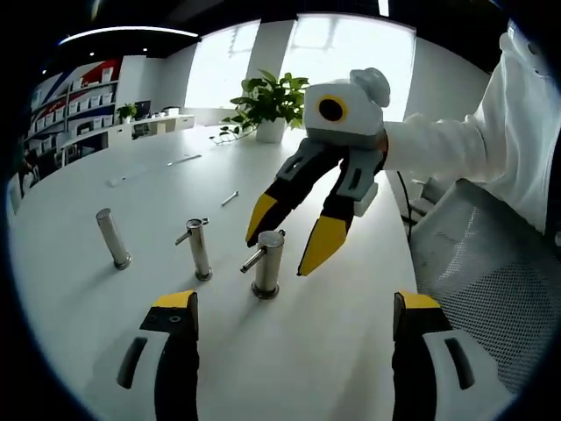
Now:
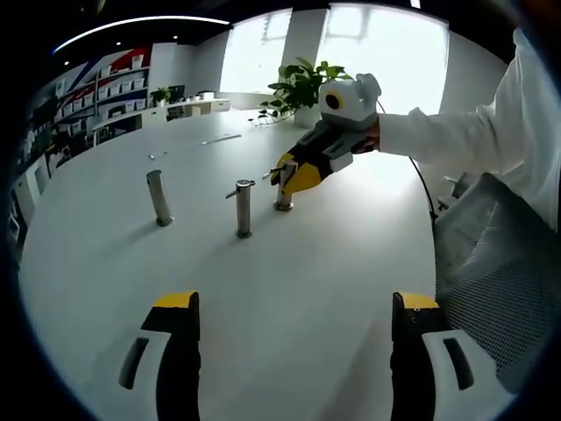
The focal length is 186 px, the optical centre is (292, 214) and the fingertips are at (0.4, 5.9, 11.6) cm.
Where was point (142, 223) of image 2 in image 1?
[99, 266]
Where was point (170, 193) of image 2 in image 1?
[125, 230]
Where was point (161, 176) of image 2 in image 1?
[110, 215]
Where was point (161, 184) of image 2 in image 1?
[112, 224]
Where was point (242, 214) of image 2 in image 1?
[198, 256]
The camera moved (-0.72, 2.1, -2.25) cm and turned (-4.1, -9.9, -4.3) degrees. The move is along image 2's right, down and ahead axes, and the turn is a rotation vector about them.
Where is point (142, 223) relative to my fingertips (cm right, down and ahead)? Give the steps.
In image 1: (99, 266)
Lens distortion: too large to triangulate
Estimated depth ≈ 18.1 cm
Right of the camera ≈ -19.3 cm
Down from the camera ≈ 1.2 cm
Offset = (right, down, depth) − fingertips = (-19.3, 1.2, 18.1) − (0.4, 5.9, 11.6) = (-19.7, -4.7, 6.5) cm
Between the fingers? no
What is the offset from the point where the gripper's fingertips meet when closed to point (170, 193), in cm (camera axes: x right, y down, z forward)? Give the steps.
In image 1: (125, 230)
Lens distortion: too large to triangulate
Estimated depth ≈ 24.2 cm
Right of the camera ≈ -18.9 cm
Down from the camera ≈ -3.2 cm
Offset = (right, down, depth) − fingertips = (-18.9, -3.2, 24.2) − (0.4, 5.9, 11.6) = (-19.3, -9.1, 12.6) cm
Between the fingers? no
